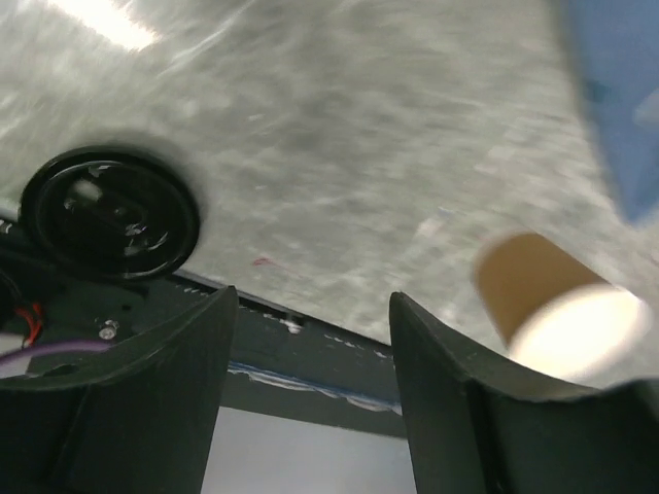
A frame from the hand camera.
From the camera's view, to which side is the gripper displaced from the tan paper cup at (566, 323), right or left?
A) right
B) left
B)
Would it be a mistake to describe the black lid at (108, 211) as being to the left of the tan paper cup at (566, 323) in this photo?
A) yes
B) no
B)
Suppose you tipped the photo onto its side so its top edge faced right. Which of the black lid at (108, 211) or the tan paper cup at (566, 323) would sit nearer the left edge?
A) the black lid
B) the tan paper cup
B)
